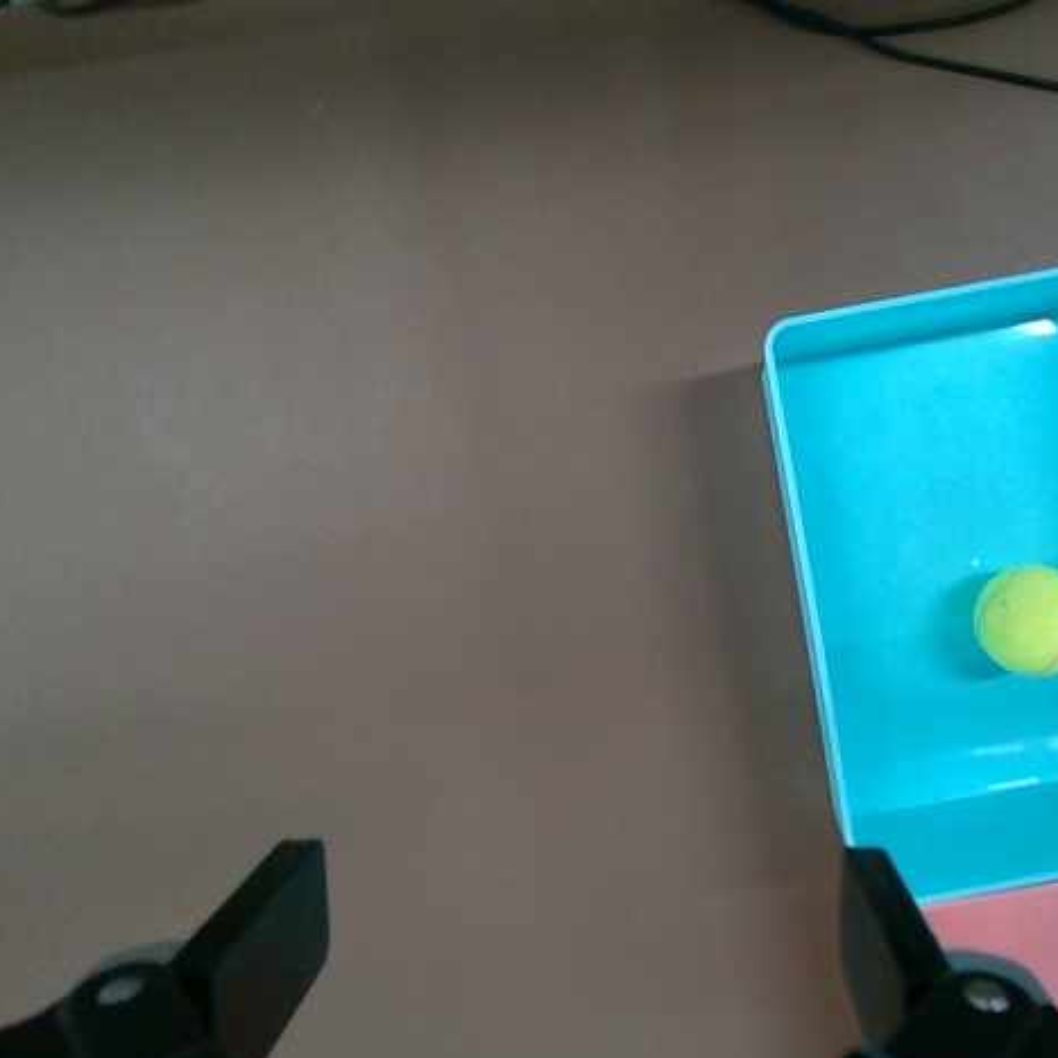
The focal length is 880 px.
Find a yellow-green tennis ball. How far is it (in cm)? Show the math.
Location: (1034, 610)
Edges: (1034, 565), (1034, 676)
Apparent span = 676 - 565 = 111 px
Real span ≈ 6.4 cm
Distance = focal length * real span / apparent span = 880 * 6.4 / 111 = 50.7 cm
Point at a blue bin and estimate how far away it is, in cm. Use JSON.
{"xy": [1054, 417], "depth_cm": 54.2}
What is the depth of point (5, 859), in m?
0.572
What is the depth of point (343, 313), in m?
0.543
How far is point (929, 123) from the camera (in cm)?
53.0
